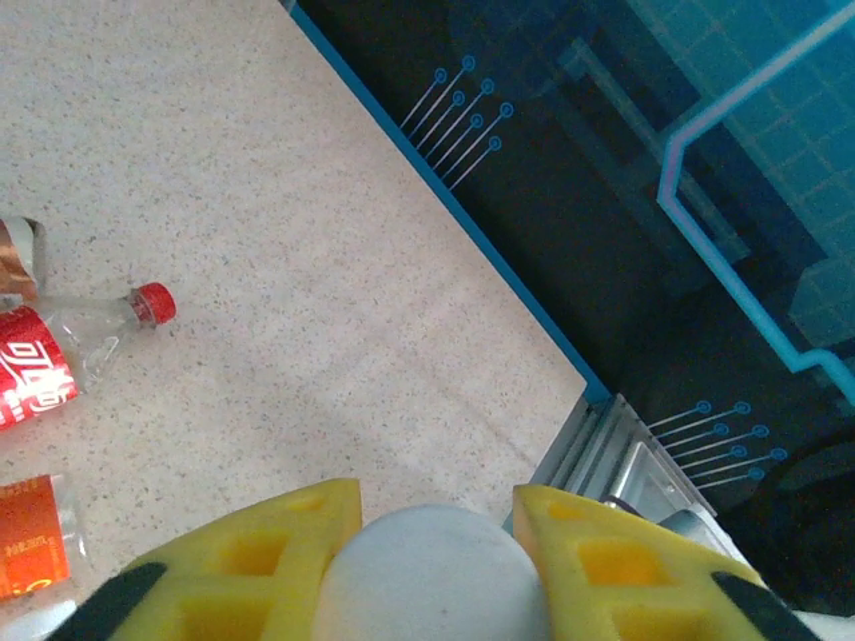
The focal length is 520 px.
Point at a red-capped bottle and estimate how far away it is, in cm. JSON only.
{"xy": [60, 341], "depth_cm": 30.5}
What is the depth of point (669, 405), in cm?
68.0
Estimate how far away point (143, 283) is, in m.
0.413
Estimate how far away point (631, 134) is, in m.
0.563
